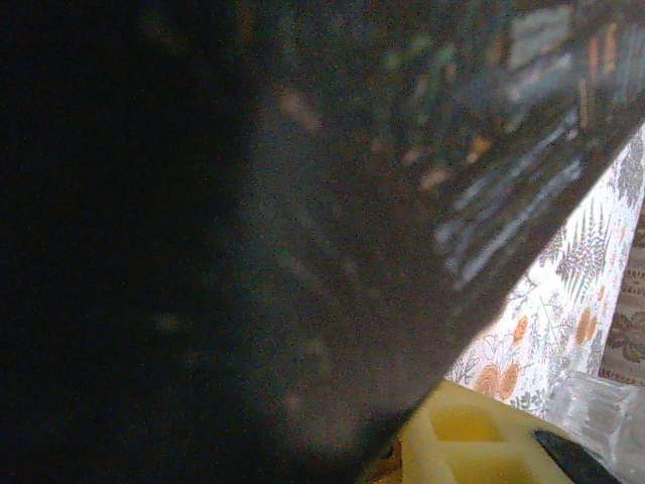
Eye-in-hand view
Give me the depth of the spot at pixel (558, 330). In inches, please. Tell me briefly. Measured from the camera, the spot at pixel (558, 330) is 14 inches away.
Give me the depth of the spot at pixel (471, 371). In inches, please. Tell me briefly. Measured from the camera, the spot at pixel (471, 371) is 9 inches away.
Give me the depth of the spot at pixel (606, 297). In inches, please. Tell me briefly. Measured from the camera, the spot at pixel (606, 297) is 18 inches away.
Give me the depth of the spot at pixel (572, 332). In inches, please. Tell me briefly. Measured from the camera, the spot at pixel (572, 332) is 15 inches away.
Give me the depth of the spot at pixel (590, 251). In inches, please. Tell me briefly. Measured from the camera, the spot at pixel (590, 251) is 14 inches away.
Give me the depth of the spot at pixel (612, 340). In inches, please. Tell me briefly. Measured from the camera, the spot at pixel (612, 340) is 21 inches away.
